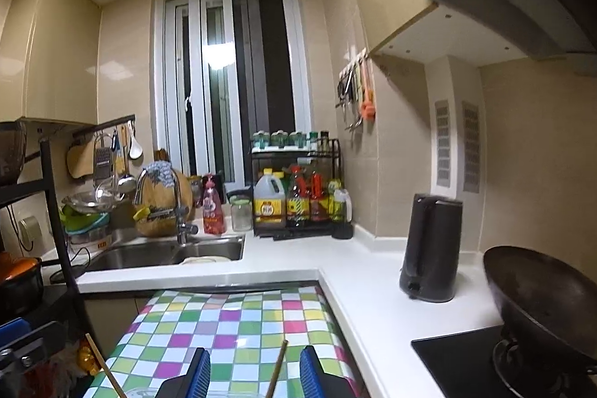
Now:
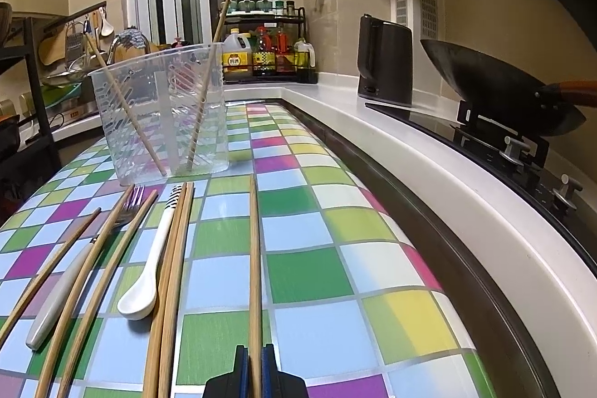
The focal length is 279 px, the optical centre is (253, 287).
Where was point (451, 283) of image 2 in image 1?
out of view
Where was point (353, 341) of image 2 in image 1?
out of view
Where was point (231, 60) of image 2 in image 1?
[264, 209]
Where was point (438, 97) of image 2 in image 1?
[476, 254]
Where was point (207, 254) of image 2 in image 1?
out of view
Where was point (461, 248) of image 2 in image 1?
out of view
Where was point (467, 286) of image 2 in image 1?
out of view
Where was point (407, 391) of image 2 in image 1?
out of view
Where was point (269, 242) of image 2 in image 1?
out of view
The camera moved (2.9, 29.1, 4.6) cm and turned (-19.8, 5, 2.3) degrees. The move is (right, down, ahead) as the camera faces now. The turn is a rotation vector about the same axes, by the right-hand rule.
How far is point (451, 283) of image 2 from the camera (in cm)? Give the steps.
In image 1: out of view, so can't triangulate
Depth: about 17.5 cm
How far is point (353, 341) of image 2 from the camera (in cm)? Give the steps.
In image 1: out of view, so can't triangulate
Depth: about 13.5 cm
